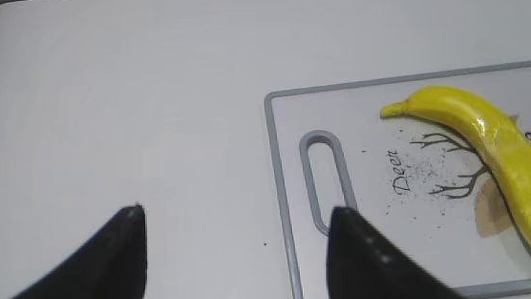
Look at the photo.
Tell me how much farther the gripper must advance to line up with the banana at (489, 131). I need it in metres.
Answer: 0.283 metres
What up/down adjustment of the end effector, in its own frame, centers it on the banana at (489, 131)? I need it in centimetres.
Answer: down 8.4 centimetres
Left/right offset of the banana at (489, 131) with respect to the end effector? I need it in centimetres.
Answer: right 22.4 centimetres
